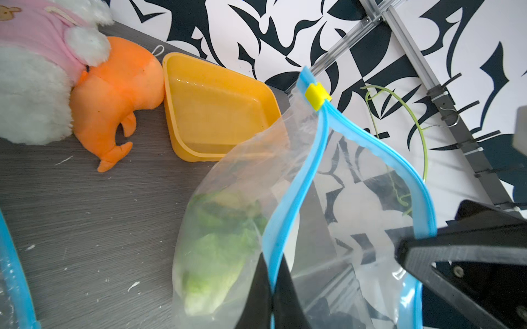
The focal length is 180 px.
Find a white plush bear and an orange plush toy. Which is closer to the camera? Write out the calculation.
White plush bear: pixel (52, 41), depth ≈ 25.1 cm
Orange plush toy: pixel (119, 87), depth ≈ 30.6 cm
Compare the depths: 25.1 < 30.6
Answer: white plush bear
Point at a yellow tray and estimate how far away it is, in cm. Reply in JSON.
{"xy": [220, 105], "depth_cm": 54.1}
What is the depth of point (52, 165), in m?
0.276
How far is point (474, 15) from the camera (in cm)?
47.0
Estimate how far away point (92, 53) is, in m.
0.271
